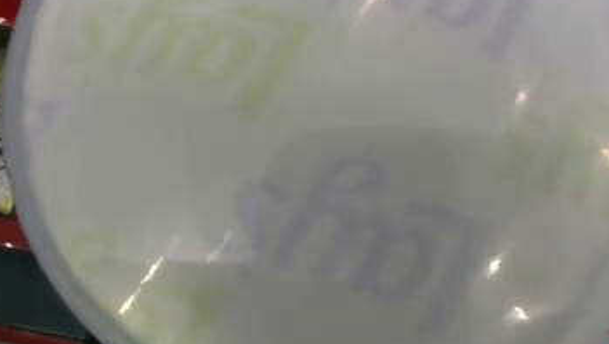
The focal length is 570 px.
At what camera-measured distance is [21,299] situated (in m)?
0.988

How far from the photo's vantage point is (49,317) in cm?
98.8

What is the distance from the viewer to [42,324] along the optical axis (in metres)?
0.981

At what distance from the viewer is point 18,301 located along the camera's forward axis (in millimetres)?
986
